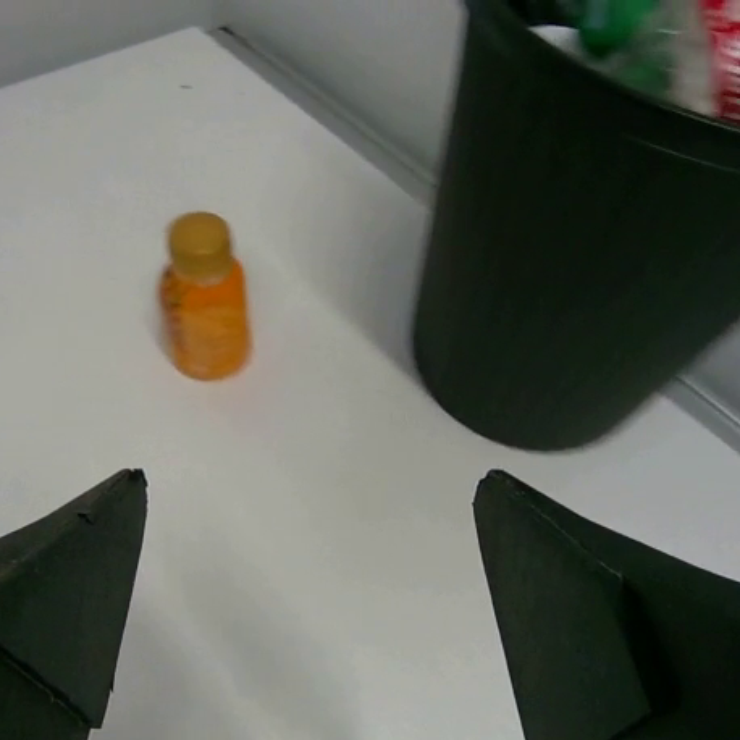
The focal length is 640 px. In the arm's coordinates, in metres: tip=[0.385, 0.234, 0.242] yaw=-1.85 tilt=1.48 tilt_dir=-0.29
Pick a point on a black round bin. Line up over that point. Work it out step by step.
Black round bin: pixel (569, 243)
Spot straight below the gripper: (278, 696)
Gap right in the picture ≈ 0.124 m
Gap up in the picture ≈ 0.157 m
Picture right, in the arm's axes = (cos(yaw), sin(yaw)) = (cos(-1.85), sin(-1.85)) = (-0.276, -0.961)
Picture up, in the arm's axes = (-sin(yaw), cos(yaw)) = (0.961, -0.276)
Move = gap right × picture right + gap up × picture up = 0.124 × (-0.276, -0.961) + 0.157 × (0.961, -0.276) = (0.117, -0.162) m
Target = tip + move = (0.385, 0.234) + (0.117, -0.162) = (0.502, 0.072) m
Distance to move = √(0.117² + (-0.162)²) = 0.200 m
Lined up before moving (within 0.02 m)? 0.200 ≥ 0.02, so no
